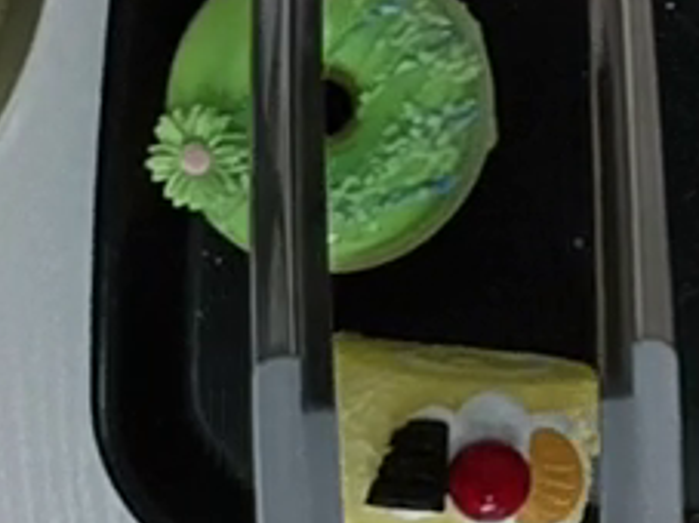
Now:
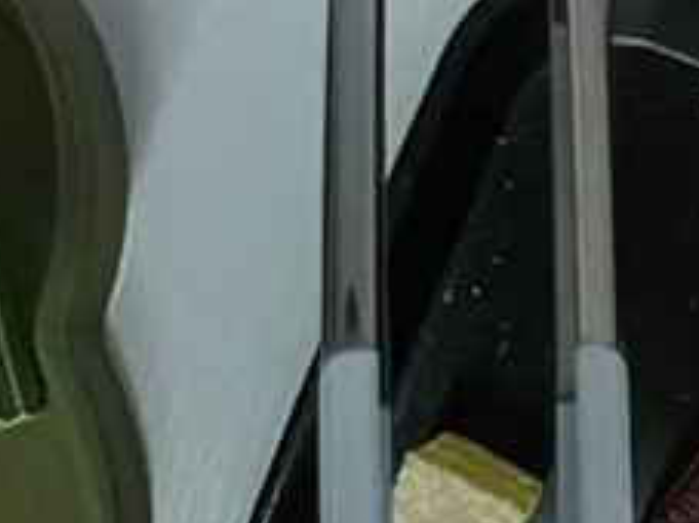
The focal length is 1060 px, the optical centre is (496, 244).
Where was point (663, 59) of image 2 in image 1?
out of view
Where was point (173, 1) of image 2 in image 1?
out of view
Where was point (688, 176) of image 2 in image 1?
out of view
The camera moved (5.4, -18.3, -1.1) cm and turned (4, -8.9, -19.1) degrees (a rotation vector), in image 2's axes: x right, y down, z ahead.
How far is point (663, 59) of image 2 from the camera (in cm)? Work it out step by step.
Match in image 1: out of view, so can't triangulate
Depth by eye ≈ 24.1 cm
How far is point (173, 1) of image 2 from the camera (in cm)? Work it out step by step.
Match in image 1: out of view, so can't triangulate
Depth by eye ≈ 26.3 cm
